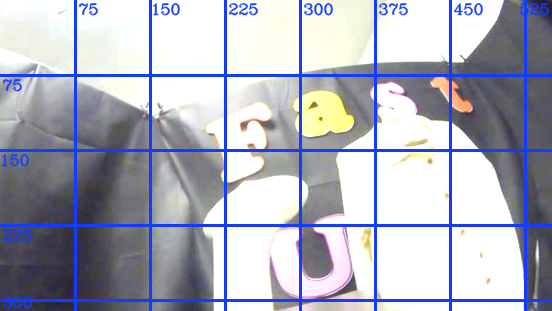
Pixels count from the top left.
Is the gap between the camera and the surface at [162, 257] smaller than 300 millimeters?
No.
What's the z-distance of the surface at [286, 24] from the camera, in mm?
It's about 2139 millimeters away.
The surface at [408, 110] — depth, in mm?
Estimated at 1041 millimeters.
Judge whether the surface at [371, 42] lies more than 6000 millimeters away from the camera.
No.
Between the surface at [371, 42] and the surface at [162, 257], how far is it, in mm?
2929 millimeters
